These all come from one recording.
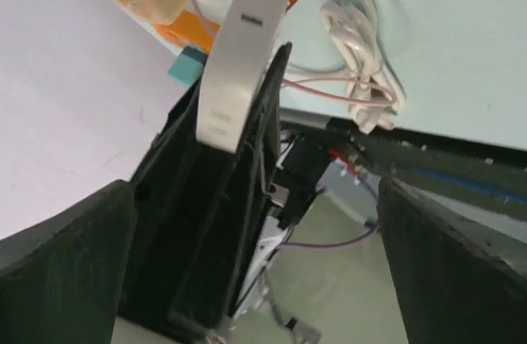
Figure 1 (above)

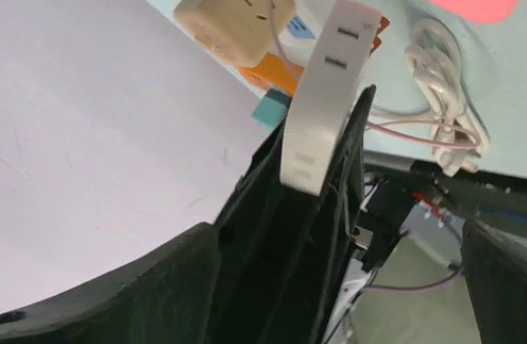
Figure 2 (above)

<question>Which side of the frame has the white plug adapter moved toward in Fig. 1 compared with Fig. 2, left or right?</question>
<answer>Left</answer>
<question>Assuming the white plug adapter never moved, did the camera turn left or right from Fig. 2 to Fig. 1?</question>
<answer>Right</answer>
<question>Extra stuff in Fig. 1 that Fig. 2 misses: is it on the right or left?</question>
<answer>Right</answer>
